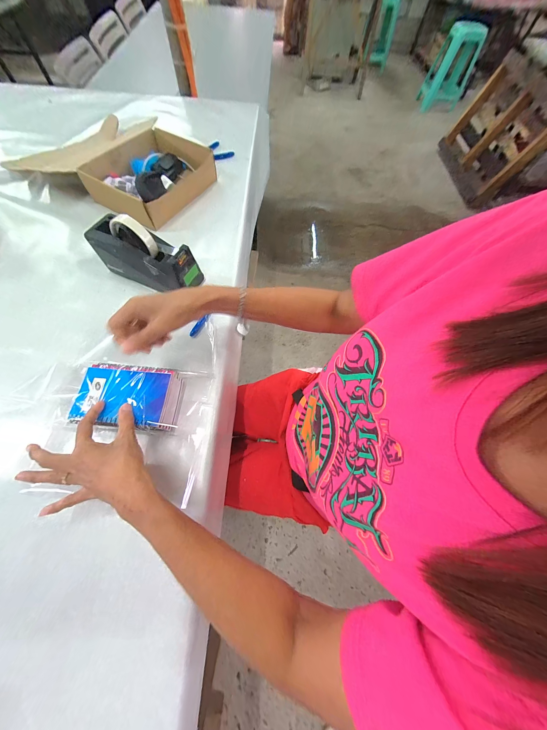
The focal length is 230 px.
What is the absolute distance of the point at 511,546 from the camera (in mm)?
123

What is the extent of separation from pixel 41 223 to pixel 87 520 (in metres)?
0.68

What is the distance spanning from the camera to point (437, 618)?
150 mm

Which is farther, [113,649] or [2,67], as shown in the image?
[2,67]

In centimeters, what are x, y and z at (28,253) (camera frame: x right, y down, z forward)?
(-55.0, -25.0, 51.7)

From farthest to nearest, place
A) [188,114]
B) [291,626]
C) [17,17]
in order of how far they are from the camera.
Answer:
1. [17,17]
2. [188,114]
3. [291,626]

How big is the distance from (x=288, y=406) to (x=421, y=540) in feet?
1.23

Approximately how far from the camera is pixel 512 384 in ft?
0.44

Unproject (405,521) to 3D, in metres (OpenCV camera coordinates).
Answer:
(0.102, 0.121, 0.178)

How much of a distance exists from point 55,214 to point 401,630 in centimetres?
93.5

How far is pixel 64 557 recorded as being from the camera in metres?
0.31

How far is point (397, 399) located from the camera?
199 millimetres

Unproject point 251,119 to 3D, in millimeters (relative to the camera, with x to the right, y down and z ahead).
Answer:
(-77, -849, 797)

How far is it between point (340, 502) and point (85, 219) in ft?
2.62

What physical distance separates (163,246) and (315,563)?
3.935 ft

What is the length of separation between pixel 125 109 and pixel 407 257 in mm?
1144

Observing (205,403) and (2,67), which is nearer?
(205,403)

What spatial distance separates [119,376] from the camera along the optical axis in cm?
35.6

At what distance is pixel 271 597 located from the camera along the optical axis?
234 millimetres

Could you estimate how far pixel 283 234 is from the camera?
175.3 centimetres

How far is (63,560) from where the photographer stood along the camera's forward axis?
0.996 ft

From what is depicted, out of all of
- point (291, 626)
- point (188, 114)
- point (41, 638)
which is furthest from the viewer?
point (188, 114)

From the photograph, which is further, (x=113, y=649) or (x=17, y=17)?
(x=17, y=17)
